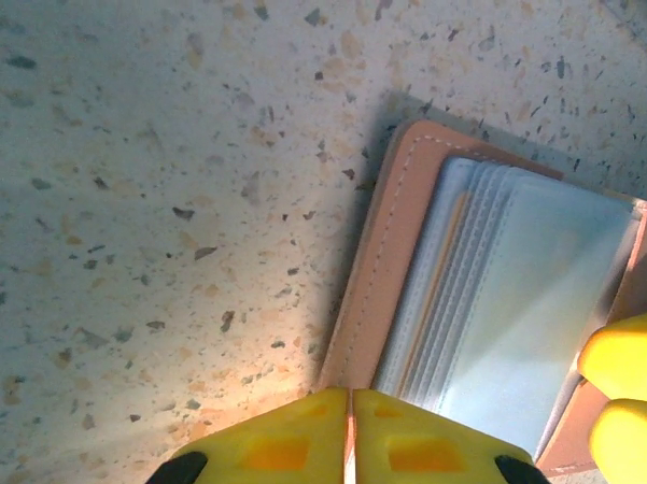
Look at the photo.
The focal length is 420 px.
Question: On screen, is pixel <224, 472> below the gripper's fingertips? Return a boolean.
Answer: True.

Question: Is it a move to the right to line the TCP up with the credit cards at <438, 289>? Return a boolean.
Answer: true

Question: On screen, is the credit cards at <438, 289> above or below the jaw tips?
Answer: The credit cards at <438, 289> appears above the jaw tips in the 2D image.

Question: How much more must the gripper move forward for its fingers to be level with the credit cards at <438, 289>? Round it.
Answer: About 1 cm along the axis.

